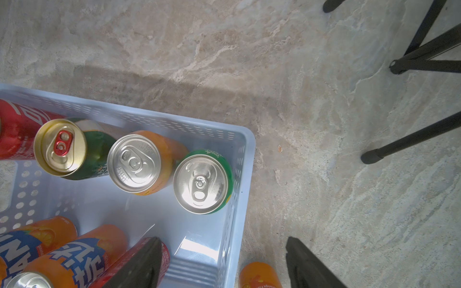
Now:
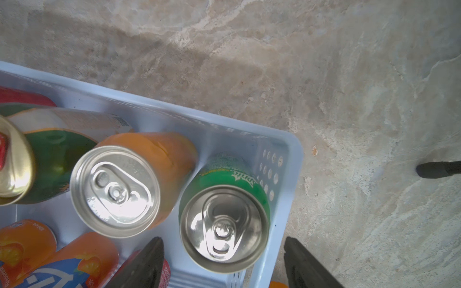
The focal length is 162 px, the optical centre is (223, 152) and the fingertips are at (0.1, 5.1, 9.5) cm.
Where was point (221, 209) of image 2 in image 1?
[198, 170]
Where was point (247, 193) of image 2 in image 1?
[214, 160]
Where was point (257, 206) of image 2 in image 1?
[220, 168]
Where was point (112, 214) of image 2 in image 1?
[130, 177]
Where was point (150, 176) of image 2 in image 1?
[155, 152]
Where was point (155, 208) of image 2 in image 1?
[157, 172]
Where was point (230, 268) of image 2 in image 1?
[206, 212]
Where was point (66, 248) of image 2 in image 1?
[87, 234]
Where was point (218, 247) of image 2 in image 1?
[198, 197]
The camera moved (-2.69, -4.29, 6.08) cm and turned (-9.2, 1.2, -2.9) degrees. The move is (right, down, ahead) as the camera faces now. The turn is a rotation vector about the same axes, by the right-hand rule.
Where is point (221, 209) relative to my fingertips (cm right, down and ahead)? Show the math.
Same point in image 1: (198, 170)
Lens distortion: small
With the camera's turn undone = (198, 170) rotated by (9.2, -1.2, 2.9) degrees = (194, 143)
Disparity in y = 143 - 209 = -66 px
Pixels from centre = 143 - 152 = -9 px
Depth = (focal length * move down - pixels from centre * move ahead) / disparity = (162 * (-4.29) - (-9) * 6.08) / (-66) = (-694.98 - (-54.72)) / (-66) = -640.26 / (-66) = 9.7 cm
Right of the camera ≈ -0.1 cm
Down from the camera ≈ 3.2 cm
From the fingertips = (right, down, depth) - fingertips = (-0.1, 3.2, 9.7) - (0.1, 5.1, 9.5) = (-0.2, -1.9, 0.2) cm
Is that point where the fingertips would close? maybe
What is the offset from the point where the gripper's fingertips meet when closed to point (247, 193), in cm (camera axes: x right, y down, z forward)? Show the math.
Same point in image 1: (214, 160)
Lens distortion: small
With the camera's turn undone = (214, 160) rotated by (9.2, -1.2, 2.9) degrees = (211, 133)
Disparity in y = 133 - 193 = -60 px
Pixels from centre = 133 - 152 = -19 px
Depth = (focal length * move down - pixels from centre * move ahead) / disparity = (162 * (-4.29) - (-19) * 6.08) / (-60) = (-694.98 - (-115.52)) / (-60) = -579.46 / (-60) = 9.7 cm
Right of the camera = (x - centre x) * depth / focal length = (247 - 223) * 9.7 / 162 = 1.4 cm
Down from the camera = (y - centre y) * depth / focal length = (193 - 152) * 9.7 / 162 = 2.5 cm
From the fingertips = (right, down, depth) - fingertips = (1.4, 2.5, 9.7) - (0.1, 5.1, 9.5) = (1.3, -2.6, 0.2) cm
Is that point where the fingertips would close? no
